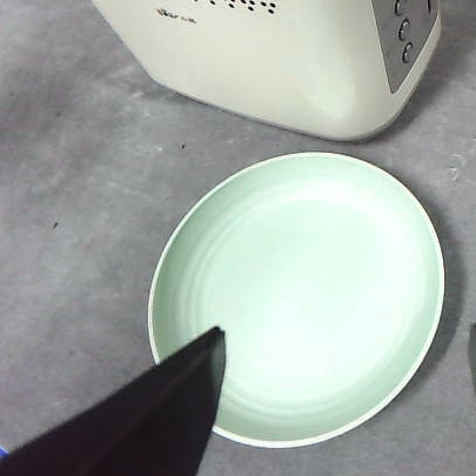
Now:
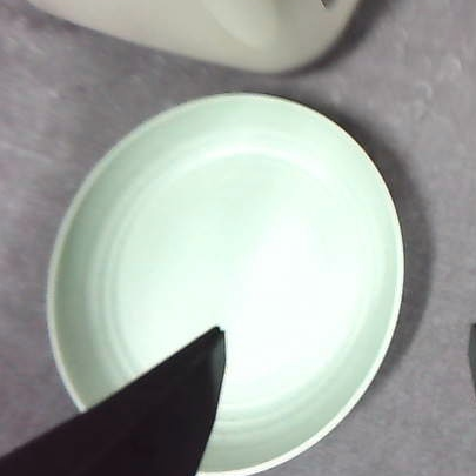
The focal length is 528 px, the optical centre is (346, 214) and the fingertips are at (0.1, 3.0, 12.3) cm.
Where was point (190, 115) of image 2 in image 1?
[277, 165]
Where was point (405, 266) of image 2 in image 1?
[445, 288]
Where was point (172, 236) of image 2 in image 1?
[250, 260]
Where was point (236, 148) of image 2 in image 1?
[309, 194]
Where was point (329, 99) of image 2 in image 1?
[384, 163]
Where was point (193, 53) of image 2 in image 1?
[281, 122]
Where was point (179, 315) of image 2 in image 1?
[250, 322]
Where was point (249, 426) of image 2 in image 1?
[307, 412]
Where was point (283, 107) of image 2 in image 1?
[353, 163]
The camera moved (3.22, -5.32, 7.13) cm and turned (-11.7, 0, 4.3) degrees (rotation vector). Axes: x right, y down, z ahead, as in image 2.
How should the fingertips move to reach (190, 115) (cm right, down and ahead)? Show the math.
Match in image 1: (277, 165)
Lens distortion: small
Without the rotation = (277, 165) rotated by (11.7, 0, -4.3) degrees = (266, 58)
Shift in x = 266 - 190 = 76 px
Pixels from centre = 266 - 346 = -80 px
Depth = (focal length * move right - pixels from centre * move ahead) / shift = (528 * 3.22 - (-80) * 7.13) / 76 = (1700.16 - (-570.4)) / 76 = 2270.56 / 76 = 29.9 cm
Right of the camera = (x - centre x) * depth / focal length = (190 - 346) * 29.9 / 528 = -8.8 cm
Down from the camera = (y - centre y) * depth / focal length = (115 - 214) * 29.9 / 528 = -5.6 cm
Offset = (right, down, depth) - fingertips = (-8.8, -5.6, 29.9) - (0.1, 3.0, 12.3) = (-8.9, -8.6, 17.6) cm
Between the fingers? no
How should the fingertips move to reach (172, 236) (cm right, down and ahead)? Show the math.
Match in image 1: (250, 260)
Lens distortion: small
Without the rotation = (250, 260) rotated by (11.7, 0, -4.3) degrees = (249, 159)
Shift in x = 249 - 172 = 77 px
Pixels from centre = 249 - 346 = -97 px
Depth = (focal length * move right - pixels from centre * move ahead) / shift = (528 * 3.22 - (-97) * 7.13) / 77 = (1700.16 - (-691.61)) / 77 = 2391.77 / 77 = 31.1 cm
Right of the camera = (x - centre x) * depth / focal length = (172 - 346) * 31.1 / 528 = -10.2 cm
Down from the camera = (y - centre y) * depth / focal length = (236 - 214) * 31.1 / 528 = 1.3 cm
Offset = (right, down, depth) - fingertips = (-10.2, 1.3, 31.1) - (0.1, 3.0, 12.3) = (-10.3, -1.7, 18.8) cm
Between the fingers? no
